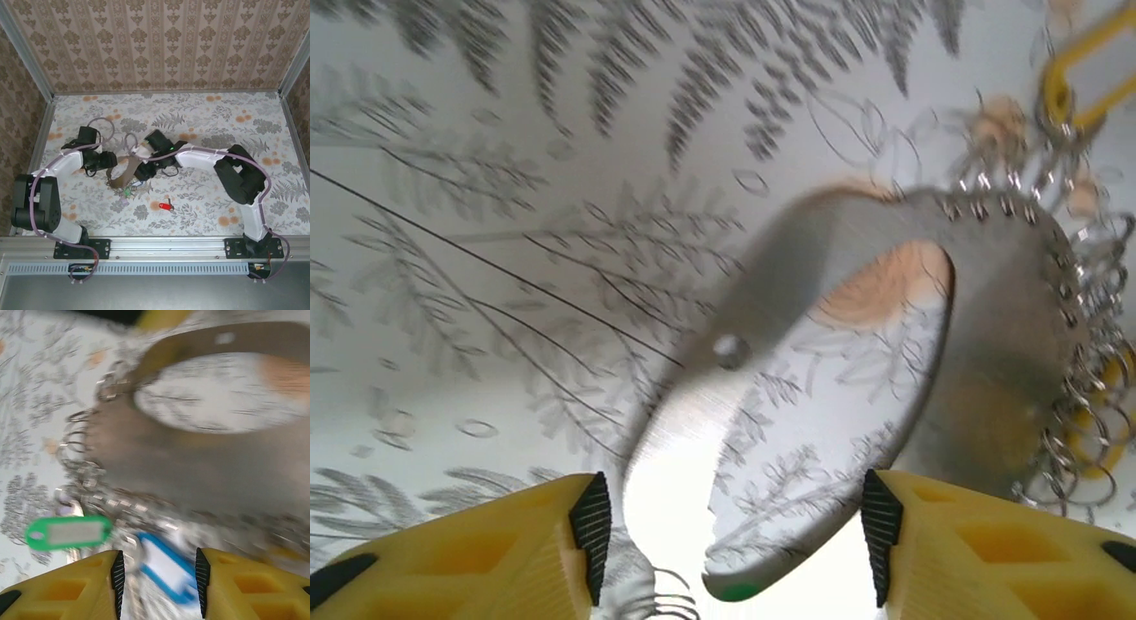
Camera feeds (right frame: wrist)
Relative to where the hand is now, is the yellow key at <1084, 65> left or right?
right
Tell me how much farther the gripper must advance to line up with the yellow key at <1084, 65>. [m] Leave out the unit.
0.098
